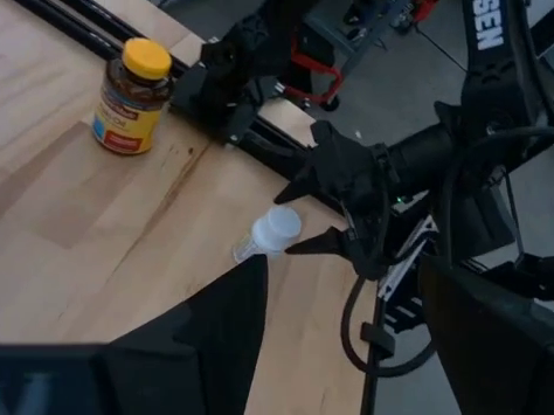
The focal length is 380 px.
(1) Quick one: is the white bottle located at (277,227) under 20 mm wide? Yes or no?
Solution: no
